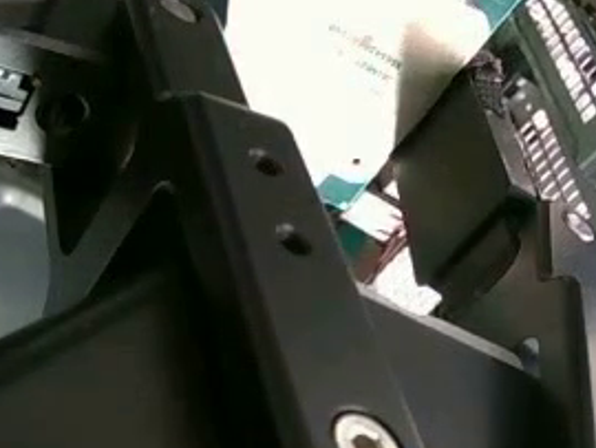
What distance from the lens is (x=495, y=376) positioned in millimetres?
97

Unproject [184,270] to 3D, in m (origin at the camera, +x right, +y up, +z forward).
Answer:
(-0.011, -0.004, 0.085)

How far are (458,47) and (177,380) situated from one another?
0.10m

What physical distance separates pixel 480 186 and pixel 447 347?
51 mm

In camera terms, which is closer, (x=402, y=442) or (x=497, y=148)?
(x=402, y=442)

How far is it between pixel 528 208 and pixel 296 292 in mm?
67

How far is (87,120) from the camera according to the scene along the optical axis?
111 mm

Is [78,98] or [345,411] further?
[78,98]

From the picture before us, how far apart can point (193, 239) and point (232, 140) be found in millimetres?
12

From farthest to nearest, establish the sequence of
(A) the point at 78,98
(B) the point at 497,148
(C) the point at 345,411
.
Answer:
(B) the point at 497,148 > (A) the point at 78,98 > (C) the point at 345,411

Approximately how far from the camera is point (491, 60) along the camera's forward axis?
0.16 metres

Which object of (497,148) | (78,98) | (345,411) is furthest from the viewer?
(497,148)

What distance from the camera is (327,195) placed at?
0.554ft

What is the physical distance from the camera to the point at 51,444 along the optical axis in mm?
64

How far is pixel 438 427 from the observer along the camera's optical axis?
8.5cm

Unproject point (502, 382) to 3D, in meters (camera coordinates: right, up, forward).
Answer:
(0.022, -0.017, 0.097)

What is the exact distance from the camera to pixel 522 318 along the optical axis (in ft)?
0.37

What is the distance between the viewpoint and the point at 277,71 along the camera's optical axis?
151 millimetres

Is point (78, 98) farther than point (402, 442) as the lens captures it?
Yes

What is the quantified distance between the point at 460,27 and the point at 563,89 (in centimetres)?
13.6

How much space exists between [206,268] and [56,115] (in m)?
0.04

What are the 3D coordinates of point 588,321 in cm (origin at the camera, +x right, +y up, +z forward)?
(3.4, -1.1, 10.4)

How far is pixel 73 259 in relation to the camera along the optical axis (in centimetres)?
10.7
